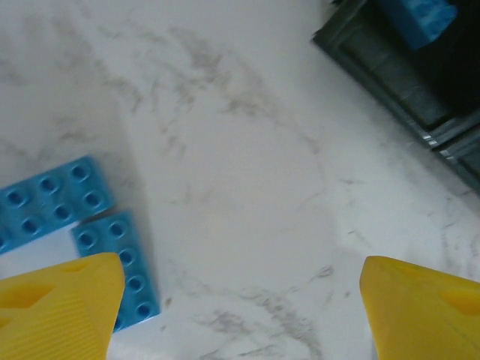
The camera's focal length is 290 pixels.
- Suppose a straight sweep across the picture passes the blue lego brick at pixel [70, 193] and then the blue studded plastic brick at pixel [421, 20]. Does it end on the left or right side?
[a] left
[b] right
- [b]
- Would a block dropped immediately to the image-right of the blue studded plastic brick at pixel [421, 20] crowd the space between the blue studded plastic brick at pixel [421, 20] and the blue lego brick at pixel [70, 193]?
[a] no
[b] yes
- [a]
